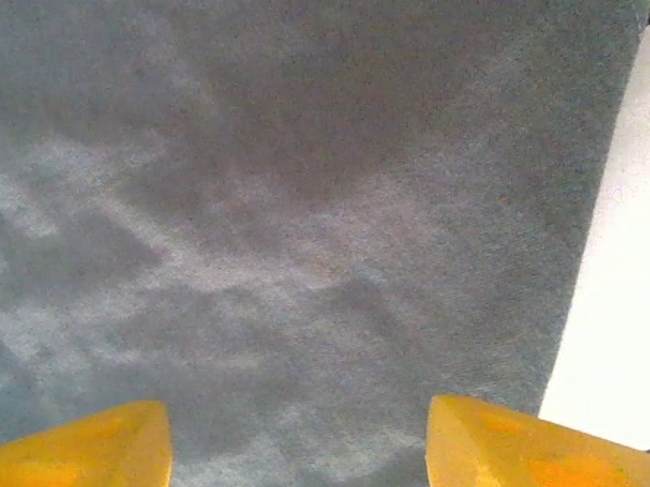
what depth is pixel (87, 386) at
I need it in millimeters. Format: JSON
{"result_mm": 183}
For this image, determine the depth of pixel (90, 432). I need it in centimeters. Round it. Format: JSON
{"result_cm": 8}
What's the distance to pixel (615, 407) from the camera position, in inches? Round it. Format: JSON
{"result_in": 6}
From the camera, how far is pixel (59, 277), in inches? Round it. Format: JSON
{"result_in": 7}
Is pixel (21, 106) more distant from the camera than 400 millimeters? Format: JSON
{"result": false}
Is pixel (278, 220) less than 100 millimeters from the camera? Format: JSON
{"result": false}
